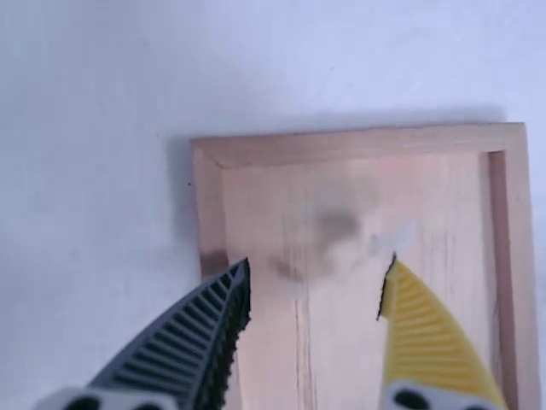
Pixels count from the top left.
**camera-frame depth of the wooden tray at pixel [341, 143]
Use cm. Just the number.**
13.3

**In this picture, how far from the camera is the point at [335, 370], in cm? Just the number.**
14.2

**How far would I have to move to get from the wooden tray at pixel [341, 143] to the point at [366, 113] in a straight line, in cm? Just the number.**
1.7

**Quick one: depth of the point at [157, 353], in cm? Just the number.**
8.7

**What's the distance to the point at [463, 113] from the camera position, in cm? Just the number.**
14.6

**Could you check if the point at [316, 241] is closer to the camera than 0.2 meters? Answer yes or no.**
yes

